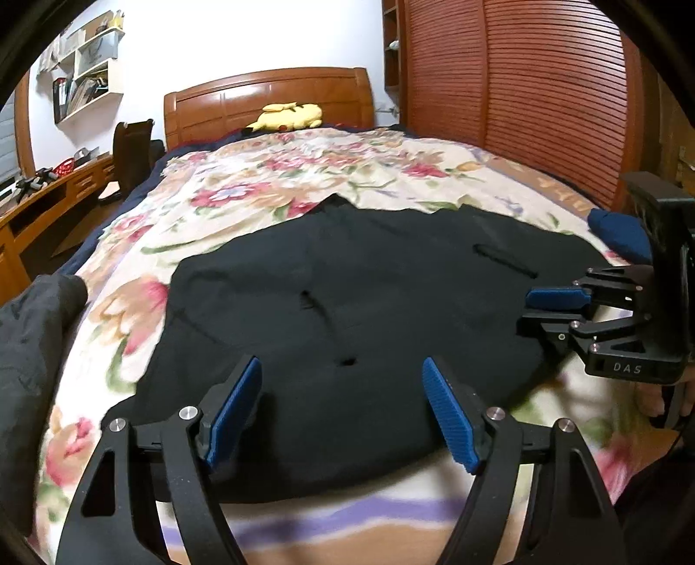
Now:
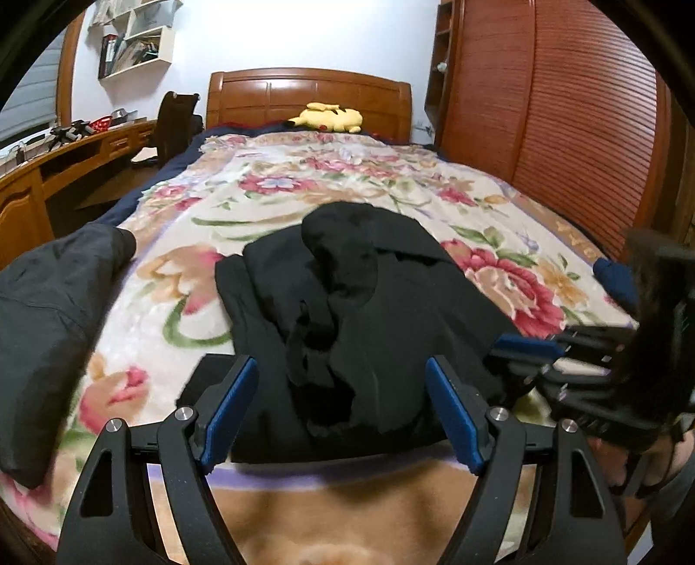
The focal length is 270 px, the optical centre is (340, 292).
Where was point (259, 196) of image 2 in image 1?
[208, 210]
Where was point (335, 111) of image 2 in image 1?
[292, 109]
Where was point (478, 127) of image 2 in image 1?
[441, 97]
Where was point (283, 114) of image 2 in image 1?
[242, 121]
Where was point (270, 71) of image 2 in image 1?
[222, 82]
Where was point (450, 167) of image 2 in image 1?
[417, 142]
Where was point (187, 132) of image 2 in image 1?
[148, 159]
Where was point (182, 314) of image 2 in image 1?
[123, 355]
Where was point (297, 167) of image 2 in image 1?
[254, 173]
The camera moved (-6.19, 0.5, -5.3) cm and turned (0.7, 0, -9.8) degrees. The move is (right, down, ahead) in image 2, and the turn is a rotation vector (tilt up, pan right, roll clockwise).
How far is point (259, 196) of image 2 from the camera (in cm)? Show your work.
Same point in image 1: (208, 210)
Lens distortion: too large to triangulate
Estimated depth ≈ 55.4 cm
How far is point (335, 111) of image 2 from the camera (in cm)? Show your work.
Same point in image 1: (292, 109)
Lens distortion: too large to triangulate
Estimated depth ≈ 137.2 cm
